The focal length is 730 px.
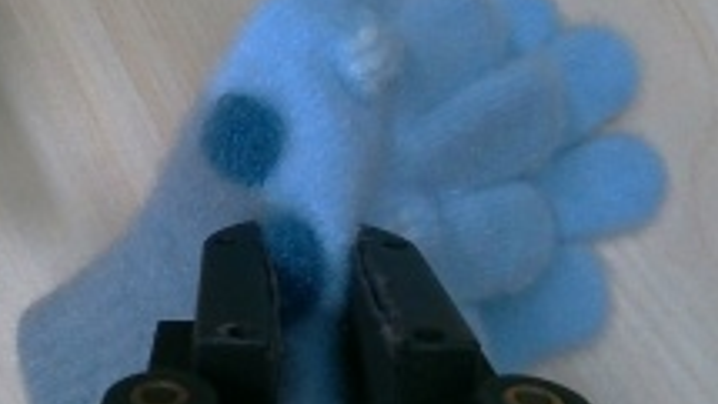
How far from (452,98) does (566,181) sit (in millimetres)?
56

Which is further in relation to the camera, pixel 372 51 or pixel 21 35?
pixel 21 35

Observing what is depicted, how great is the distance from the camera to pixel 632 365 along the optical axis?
162 millimetres

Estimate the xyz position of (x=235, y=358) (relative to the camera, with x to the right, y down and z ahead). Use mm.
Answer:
(-11, 14, 65)

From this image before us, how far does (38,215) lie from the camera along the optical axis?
0.155 m

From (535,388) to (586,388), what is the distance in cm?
9.6

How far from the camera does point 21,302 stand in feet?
0.499

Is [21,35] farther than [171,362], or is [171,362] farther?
[21,35]

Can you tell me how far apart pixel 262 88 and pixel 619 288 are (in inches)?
4.20

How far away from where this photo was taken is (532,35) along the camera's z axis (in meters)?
0.162

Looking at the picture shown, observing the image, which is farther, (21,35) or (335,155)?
(21,35)

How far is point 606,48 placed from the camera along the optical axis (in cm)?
16.2

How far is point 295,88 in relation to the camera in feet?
0.285

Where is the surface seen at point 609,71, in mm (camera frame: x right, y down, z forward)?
(50, -27, 161)

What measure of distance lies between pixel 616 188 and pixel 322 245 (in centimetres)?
9.3

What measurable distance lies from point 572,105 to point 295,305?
9.6 cm

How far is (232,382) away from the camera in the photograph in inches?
2.56

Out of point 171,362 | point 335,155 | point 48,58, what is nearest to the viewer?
point 171,362

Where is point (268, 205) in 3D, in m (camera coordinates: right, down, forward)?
(-0.011, 0.000, 0.085)

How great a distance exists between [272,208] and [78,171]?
9.0 cm

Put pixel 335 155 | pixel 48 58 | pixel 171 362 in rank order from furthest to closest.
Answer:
1. pixel 48 58
2. pixel 335 155
3. pixel 171 362

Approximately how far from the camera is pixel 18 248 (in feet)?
0.504

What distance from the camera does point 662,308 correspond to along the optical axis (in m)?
0.164
